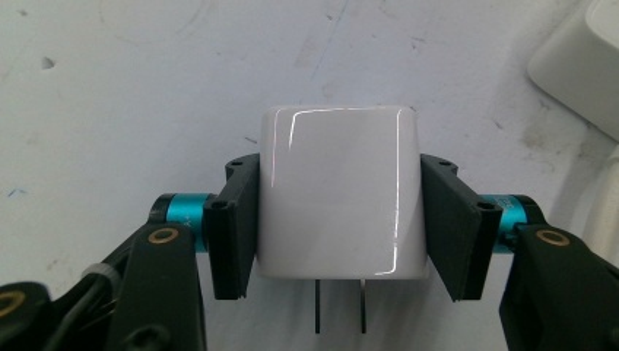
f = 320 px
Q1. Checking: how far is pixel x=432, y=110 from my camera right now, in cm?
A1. I'd say 12.5 cm.

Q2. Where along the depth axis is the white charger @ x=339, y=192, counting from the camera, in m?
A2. Estimated at 0.079 m.

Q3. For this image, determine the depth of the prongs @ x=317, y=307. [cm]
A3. Somewhere near 9.4 cm.

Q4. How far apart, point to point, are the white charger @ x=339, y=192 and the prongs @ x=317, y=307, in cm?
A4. My estimate is 3.9 cm.

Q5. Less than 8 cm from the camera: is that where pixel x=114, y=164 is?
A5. No.

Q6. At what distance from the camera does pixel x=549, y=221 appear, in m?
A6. I'd estimate 0.113 m.

